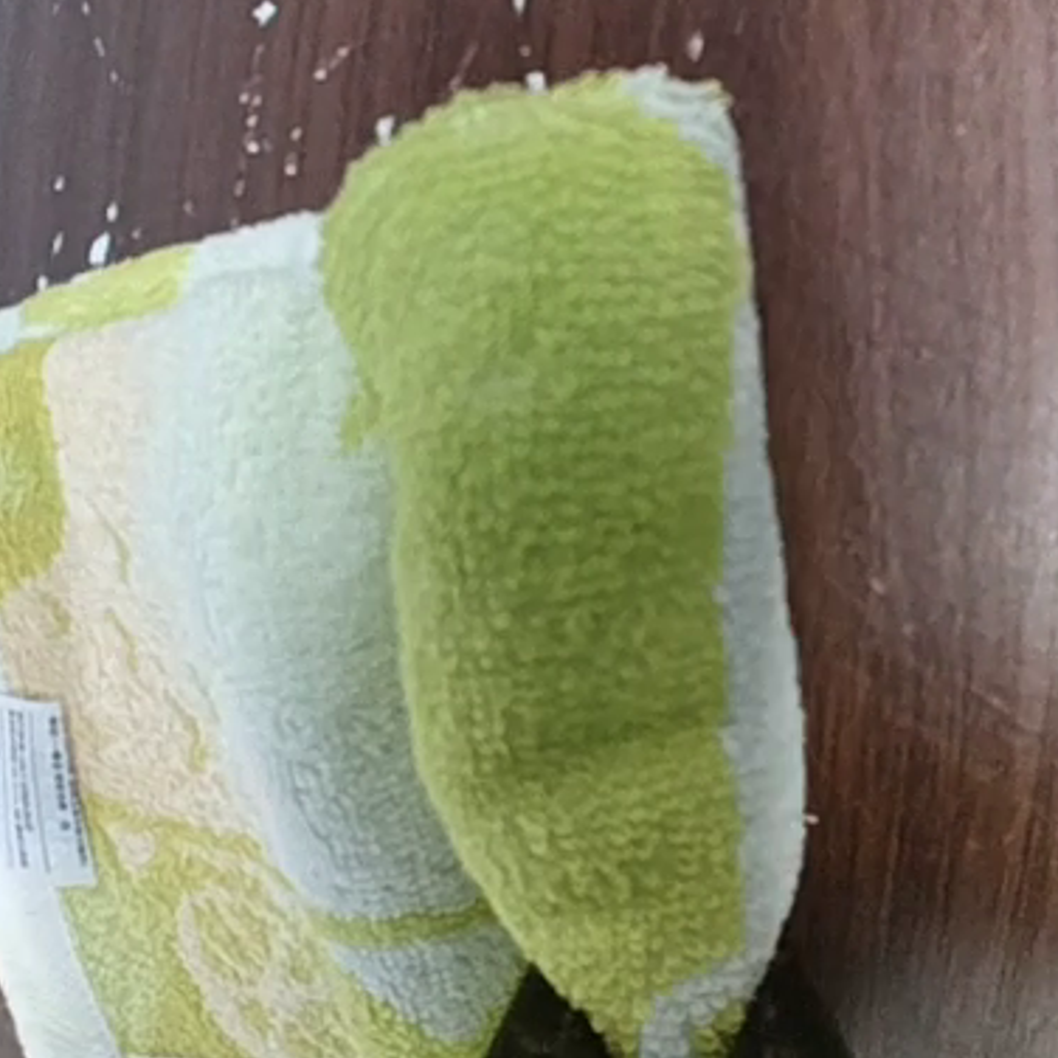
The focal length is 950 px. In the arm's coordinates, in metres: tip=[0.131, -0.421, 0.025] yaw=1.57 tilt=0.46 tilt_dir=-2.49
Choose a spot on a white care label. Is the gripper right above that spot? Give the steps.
White care label: at (4, 778)
Where the gripper would land: (702, 890)
Error right in the picture ~ -0.106 m
Error up in the picture ~ 0.002 m
Picture right, in the arm's axes = (cos(yaw), sin(yaw)) = (cos(1.57), sin(1.57)) = (0.001, 1.000)
Picture up, in the arm's axes = (-sin(yaw), cos(yaw)) = (-1.000, 0.001)
Move = error right * picture right + error up * picture up = -0.106 * (0.001, 1.000) + 0.002 * (-1.000, 0.001) = (-0.002, -0.106) m
Goal = tip + move = (0.131, -0.421) + (-0.002, -0.106) = (0.129, -0.527) m
Length of the move = sqrt((-0.002)**2 + (-0.106)**2) = 0.106 m
Lined up (within 0.02 m)? 0.106 >= 0.02, so no
